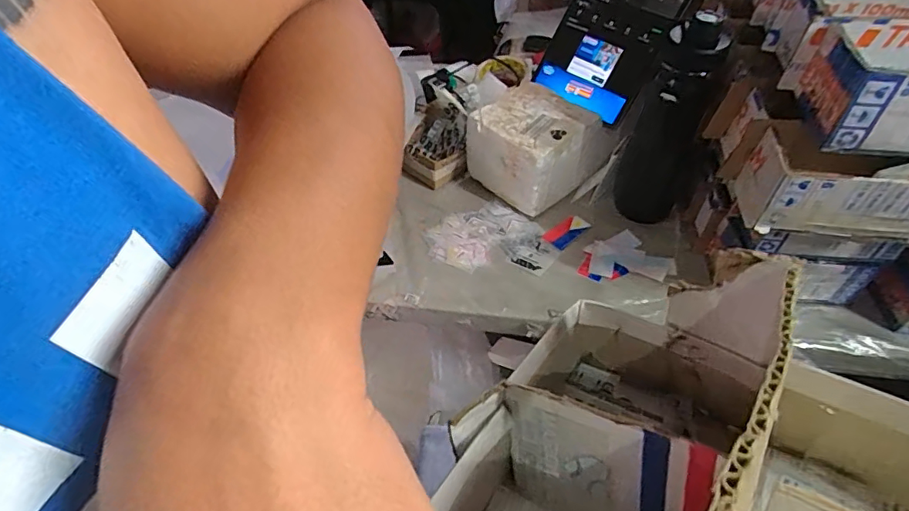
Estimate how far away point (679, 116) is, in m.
0.604
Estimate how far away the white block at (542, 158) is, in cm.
74.1
